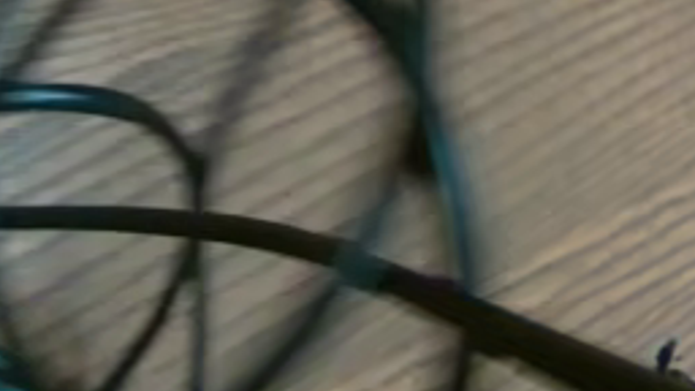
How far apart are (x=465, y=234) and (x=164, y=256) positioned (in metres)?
0.13

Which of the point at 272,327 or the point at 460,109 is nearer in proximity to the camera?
the point at 272,327

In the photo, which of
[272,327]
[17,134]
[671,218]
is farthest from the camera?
[671,218]

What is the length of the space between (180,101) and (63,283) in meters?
0.07

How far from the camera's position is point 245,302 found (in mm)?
285

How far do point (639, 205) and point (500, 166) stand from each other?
0.09 m

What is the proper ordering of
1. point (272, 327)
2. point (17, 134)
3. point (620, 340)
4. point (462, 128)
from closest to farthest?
point (17, 134) < point (272, 327) < point (462, 128) < point (620, 340)

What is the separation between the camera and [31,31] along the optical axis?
25.5cm

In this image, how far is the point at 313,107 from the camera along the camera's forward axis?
0.32m

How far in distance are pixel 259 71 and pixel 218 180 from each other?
44 mm

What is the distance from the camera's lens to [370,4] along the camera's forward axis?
1.129ft

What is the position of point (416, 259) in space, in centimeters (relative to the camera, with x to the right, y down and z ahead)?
(2.4, 2.2, 33.2)

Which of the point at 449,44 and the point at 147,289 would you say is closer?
the point at 147,289

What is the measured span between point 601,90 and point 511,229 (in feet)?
0.31

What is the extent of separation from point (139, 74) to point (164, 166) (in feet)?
0.10

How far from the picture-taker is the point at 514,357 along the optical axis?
35.3 centimetres

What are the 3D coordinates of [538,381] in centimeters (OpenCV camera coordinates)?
(7.0, 6.9, 35.8)

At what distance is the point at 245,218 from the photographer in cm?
29.1

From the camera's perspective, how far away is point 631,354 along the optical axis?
0.39 meters

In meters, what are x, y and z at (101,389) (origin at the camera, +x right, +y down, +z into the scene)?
(-0.070, 0.055, 0.250)

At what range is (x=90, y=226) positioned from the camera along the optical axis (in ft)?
0.84

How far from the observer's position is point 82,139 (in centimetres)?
26.0

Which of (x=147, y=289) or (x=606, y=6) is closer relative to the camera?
(x=147, y=289)
